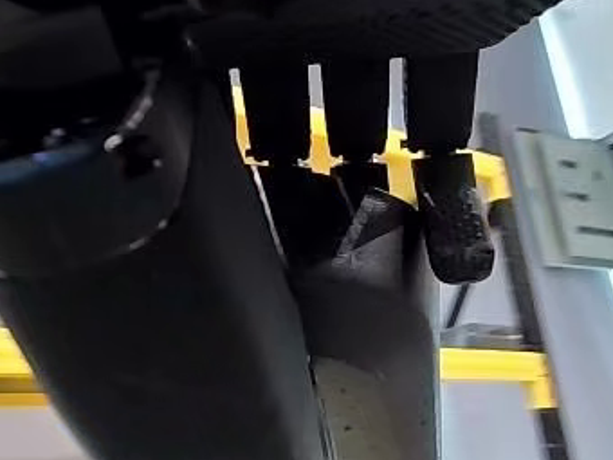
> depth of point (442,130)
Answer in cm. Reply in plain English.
Its depth is about 12.5 cm.
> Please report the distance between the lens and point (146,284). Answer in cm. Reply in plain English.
Close to 6.2 cm.
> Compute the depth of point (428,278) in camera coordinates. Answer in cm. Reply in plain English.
Close to 12.3 cm.
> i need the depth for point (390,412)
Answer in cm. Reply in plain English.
Close to 11.7 cm.
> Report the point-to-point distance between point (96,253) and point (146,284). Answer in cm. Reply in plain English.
Just about 0.7 cm.
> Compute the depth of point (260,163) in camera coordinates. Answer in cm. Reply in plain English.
Somewhere near 13.3 cm.
